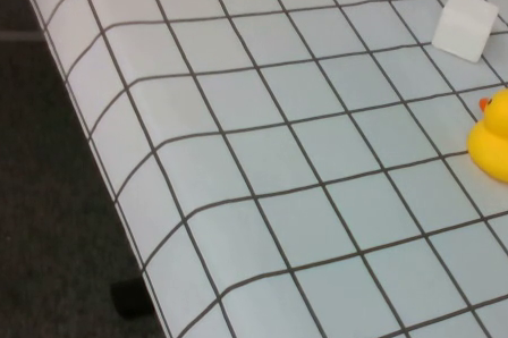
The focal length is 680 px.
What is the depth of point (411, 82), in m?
0.444
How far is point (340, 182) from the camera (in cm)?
37.9
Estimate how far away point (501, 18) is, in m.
0.510
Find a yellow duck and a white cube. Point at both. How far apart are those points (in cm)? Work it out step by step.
Yellow duck: pixel (506, 144), depth ≈ 39.4 cm
White cube: pixel (468, 16), depth ≈ 45.2 cm
Difference in the image plane ≈ 9.3 cm
Depth difference = 45.2 - 39.4 = 5.8 cm
Total distance = √(difference in the image plane² + depth difference²) = √(9.3² + 5.8²) = 11.0 cm
